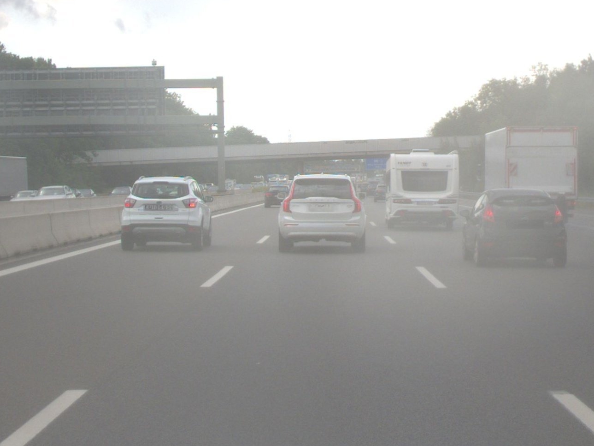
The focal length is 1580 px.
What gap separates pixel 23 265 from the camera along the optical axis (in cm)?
2865

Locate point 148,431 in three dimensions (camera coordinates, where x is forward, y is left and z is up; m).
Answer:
(9.81, 0.92, -1.28)

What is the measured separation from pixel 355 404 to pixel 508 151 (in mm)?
43801

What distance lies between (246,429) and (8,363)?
4.27 metres

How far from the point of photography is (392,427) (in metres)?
9.88

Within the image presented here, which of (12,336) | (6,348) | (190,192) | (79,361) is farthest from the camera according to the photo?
(190,192)

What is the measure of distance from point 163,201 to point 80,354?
1970 cm

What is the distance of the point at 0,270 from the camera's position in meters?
26.9

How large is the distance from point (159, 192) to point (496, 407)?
23451 millimetres

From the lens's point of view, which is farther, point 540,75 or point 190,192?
point 540,75

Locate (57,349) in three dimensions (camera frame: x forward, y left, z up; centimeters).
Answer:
(1459, 220, -115)

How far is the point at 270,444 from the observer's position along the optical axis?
365 inches

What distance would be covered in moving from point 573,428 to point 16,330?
8111 millimetres

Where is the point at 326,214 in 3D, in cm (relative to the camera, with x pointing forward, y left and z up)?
(3316, -61, 18)

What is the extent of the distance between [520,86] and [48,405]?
45.0 meters

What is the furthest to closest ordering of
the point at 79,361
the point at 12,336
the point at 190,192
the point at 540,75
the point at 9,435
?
the point at 540,75
the point at 190,192
the point at 12,336
the point at 79,361
the point at 9,435

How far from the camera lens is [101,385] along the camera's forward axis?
11.9 meters

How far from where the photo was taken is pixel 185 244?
1337 inches

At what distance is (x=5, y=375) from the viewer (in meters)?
12.5

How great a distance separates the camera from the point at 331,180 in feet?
109

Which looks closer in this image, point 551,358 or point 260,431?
point 260,431

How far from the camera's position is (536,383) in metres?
12.1

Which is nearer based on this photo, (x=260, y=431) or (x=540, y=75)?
(x=260, y=431)
